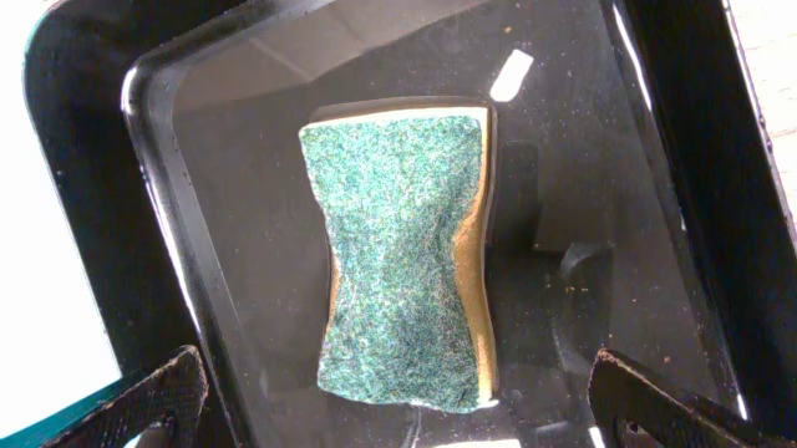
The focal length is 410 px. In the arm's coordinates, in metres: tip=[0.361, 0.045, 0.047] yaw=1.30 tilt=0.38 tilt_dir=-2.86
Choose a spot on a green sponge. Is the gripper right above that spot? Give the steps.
Green sponge: at (399, 250)
Going straight down, the gripper lands at: (413, 329)
Error right in the picture: about -0.004 m
Error up in the picture: about 0.024 m
Picture right, in the arm's axes = (cos(yaw), sin(yaw)) = (cos(1.30), sin(1.30)) = (0.267, 0.964)
Picture up, in the arm's axes = (-sin(yaw), cos(yaw)) = (-0.964, 0.267)
Move = error right * picture right + error up * picture up = -0.004 * (0.267, 0.964) + 0.024 * (-0.964, 0.267) = (-0.024, 0.003) m
New position = tip + move = (0.361, 0.045) + (-0.024, 0.003) = (0.337, 0.048) m
Distance to move = sqrt((-0.024)^2 + 0.003^2) = 0.024 m
Lined up (within 0.02 m)? 0.024 >= 0.02, so no
